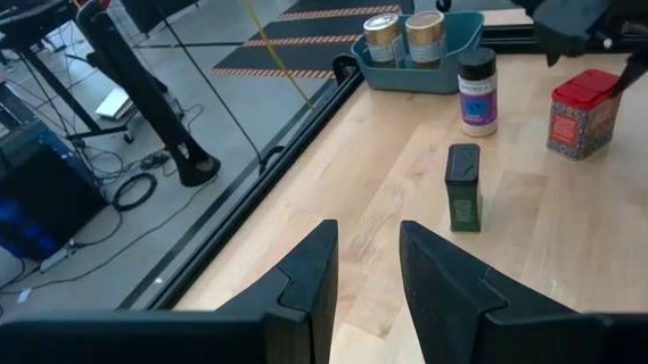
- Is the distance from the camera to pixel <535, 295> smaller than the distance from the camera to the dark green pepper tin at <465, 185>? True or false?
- true
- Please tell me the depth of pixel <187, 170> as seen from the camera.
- roughly 2.108 metres
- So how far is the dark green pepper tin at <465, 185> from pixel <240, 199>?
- roughly 0.316 metres
